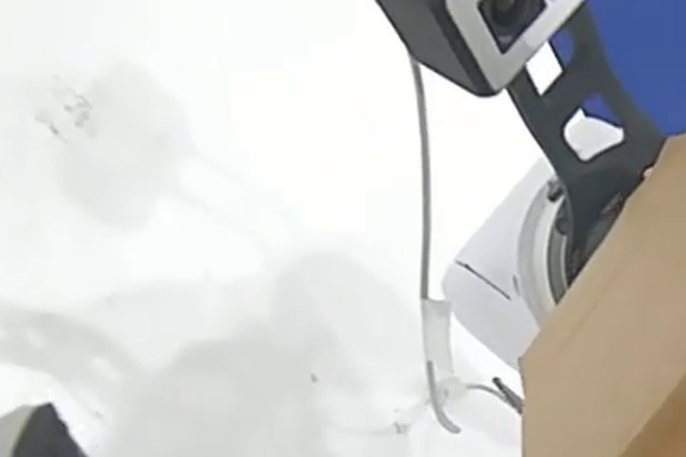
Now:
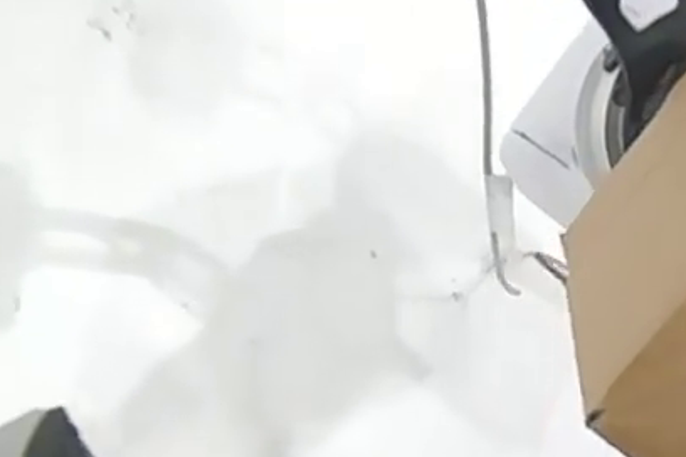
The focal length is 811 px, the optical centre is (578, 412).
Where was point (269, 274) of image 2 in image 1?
[195, 385]
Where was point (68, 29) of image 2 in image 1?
[11, 116]
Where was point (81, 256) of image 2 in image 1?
out of view
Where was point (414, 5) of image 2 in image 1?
[373, 139]
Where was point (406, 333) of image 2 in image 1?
out of view
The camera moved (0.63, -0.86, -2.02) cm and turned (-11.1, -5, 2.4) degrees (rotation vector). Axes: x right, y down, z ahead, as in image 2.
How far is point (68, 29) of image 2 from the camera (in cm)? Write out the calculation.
Same point in image 1: (11, 116)
Lens distortion: too large to triangulate
Depth ≈ 29.4 cm
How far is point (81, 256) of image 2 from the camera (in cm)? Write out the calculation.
Same point in image 1: out of view, so can't triangulate
Depth ≈ 28.9 cm
